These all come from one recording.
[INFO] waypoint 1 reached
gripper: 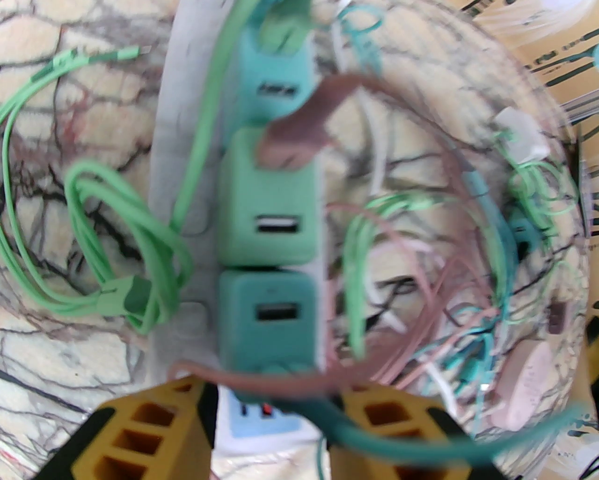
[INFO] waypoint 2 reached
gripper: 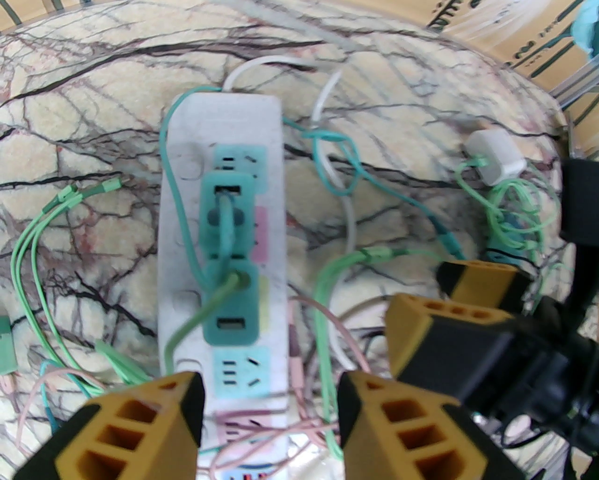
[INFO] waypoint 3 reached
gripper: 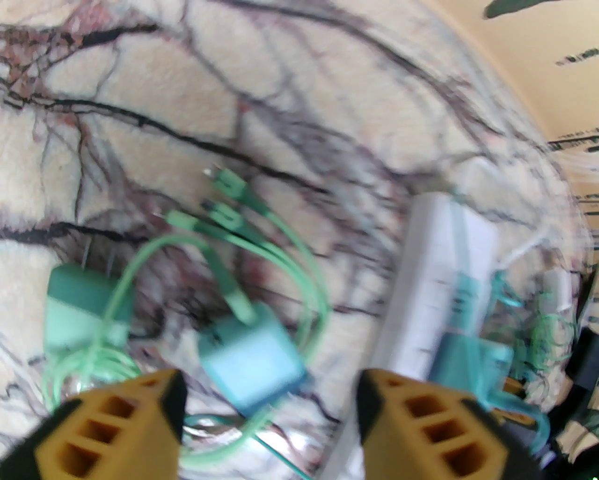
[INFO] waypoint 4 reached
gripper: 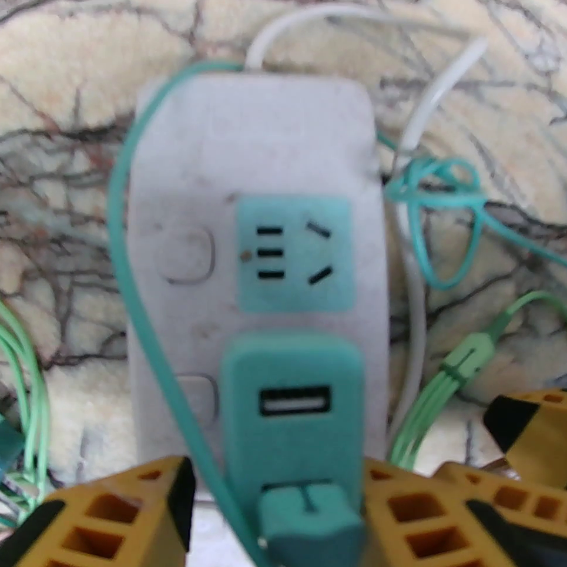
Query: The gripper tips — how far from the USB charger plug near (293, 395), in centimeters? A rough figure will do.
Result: Roughly 4 centimetres
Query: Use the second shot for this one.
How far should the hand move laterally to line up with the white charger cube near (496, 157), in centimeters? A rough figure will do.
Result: Right: 23 centimetres
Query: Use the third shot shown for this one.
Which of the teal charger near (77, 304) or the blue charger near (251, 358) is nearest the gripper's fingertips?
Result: The blue charger
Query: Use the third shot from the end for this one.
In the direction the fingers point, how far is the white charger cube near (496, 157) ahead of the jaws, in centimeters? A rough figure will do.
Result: Roughly 17 centimetres
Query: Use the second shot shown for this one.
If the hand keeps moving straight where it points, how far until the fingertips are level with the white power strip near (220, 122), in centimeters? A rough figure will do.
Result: Roughly 15 centimetres
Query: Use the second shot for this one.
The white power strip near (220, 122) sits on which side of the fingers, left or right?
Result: Left
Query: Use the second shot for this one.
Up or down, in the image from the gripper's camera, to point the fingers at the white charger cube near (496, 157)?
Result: Up
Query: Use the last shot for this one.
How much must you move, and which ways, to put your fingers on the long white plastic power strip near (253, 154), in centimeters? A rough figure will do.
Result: Right: 0 centimetres, up: 6 centimetres, forward: 6 centimetres
